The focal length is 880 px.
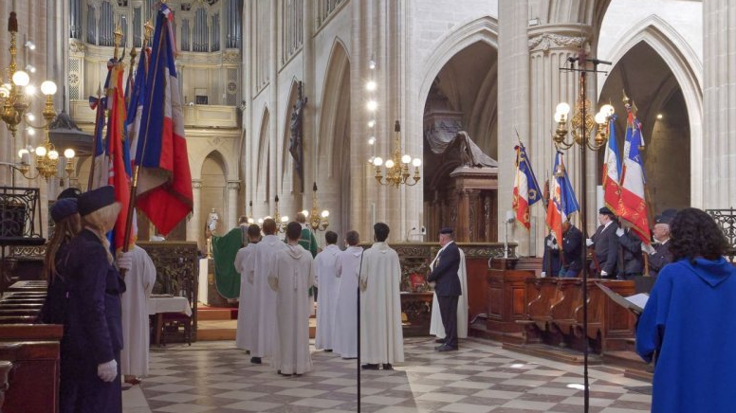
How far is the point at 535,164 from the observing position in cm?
1482

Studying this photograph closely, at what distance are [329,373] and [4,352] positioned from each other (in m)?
6.05

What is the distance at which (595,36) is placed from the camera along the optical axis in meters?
16.0

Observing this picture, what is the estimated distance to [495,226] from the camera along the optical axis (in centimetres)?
2232

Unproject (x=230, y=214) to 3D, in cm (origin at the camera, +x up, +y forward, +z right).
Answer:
(-36, 3908, -615)

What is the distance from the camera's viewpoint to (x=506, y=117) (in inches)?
609

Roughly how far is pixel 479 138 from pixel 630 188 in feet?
49.2

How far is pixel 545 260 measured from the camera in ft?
39.9

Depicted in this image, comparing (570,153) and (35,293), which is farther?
(570,153)

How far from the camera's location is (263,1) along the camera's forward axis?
113 feet

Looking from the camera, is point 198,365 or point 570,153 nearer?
point 198,365

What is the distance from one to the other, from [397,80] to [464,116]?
474 centimetres

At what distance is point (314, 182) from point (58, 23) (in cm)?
1193

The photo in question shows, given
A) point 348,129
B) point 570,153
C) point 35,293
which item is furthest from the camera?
point 348,129

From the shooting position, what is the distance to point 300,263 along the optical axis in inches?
363

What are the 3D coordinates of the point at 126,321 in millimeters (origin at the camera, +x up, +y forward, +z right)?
(-1023, 7747, -2142)

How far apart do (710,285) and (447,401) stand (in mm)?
4109

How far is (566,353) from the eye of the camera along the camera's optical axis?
1005 centimetres

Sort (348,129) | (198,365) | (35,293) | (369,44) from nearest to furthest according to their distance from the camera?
(35,293) → (198,365) → (369,44) → (348,129)

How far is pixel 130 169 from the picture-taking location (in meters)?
5.46

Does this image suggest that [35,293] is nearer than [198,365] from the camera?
Yes

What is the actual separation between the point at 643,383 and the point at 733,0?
4885 mm

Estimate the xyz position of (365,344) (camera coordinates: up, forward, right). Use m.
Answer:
(-1.49, 9.58, -0.03)
